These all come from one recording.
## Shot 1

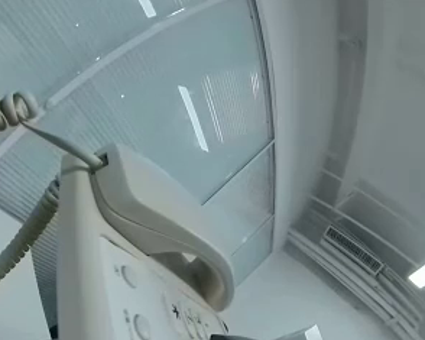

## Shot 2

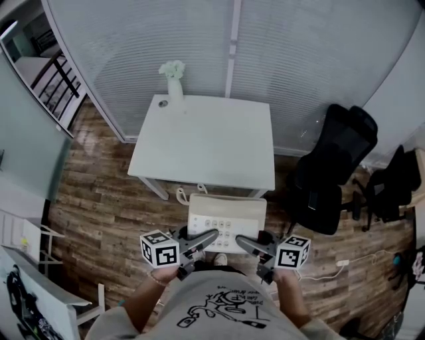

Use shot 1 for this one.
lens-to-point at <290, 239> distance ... 3.58 meters
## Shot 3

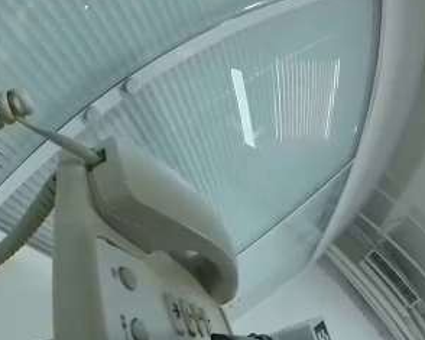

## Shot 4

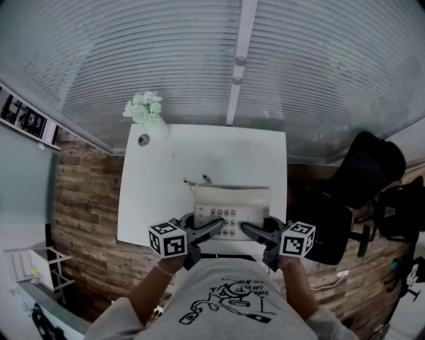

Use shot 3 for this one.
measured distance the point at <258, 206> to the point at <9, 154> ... 0.97 meters
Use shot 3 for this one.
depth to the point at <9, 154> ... 0.33 meters
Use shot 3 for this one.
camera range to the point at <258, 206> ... 1.05 meters
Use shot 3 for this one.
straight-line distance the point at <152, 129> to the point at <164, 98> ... 0.08 meters
